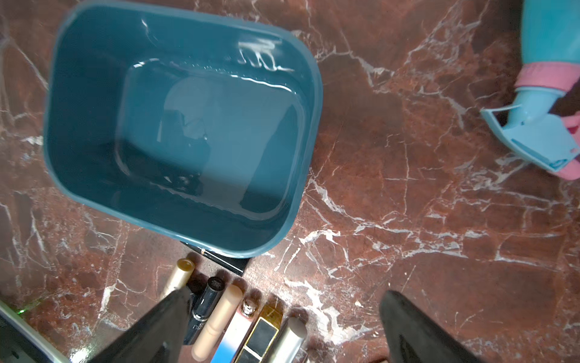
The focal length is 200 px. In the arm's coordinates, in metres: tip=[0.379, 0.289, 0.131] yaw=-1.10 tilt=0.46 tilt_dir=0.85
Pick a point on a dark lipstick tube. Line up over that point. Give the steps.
Dark lipstick tube: pixel (200, 314)
Spot straight below the gripper: (306, 229)
Error right in the picture ≈ -0.113 m
Error up in the picture ≈ -0.090 m
Picture right, in the arm's axes = (cos(yaw), sin(yaw)) = (cos(-1.10), sin(-1.10)) = (0.454, -0.891)
Picture up, in the arm's axes = (-sin(yaw), cos(yaw)) = (0.891, 0.454)
Move = error right × picture right + error up × picture up = -0.113 × (0.454, -0.891) + (-0.090) × (0.891, 0.454) = (-0.131, 0.060) m
New position = tip + move = (0.379, 0.289) + (-0.131, 0.060) = (0.248, 0.349) m
Distance to move = √((-0.131)² + 0.060²) = 0.144 m
Lined up before the move (within 0.02 m)? 0.144 ≥ 0.02, so no
